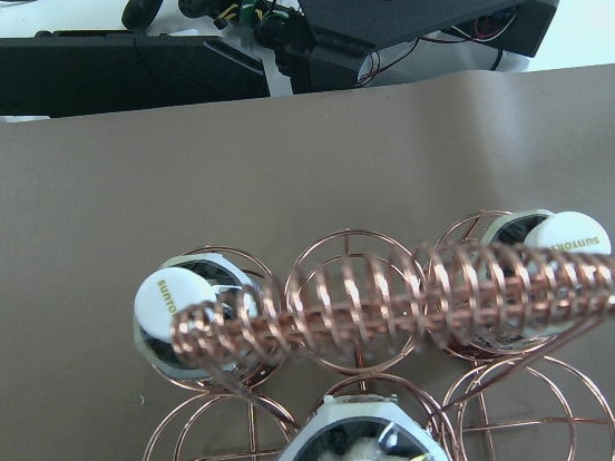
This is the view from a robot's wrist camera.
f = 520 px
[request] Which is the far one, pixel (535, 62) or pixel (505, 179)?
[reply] pixel (535, 62)
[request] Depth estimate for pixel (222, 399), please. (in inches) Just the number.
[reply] 15.9
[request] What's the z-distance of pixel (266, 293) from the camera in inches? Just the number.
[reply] 4.7
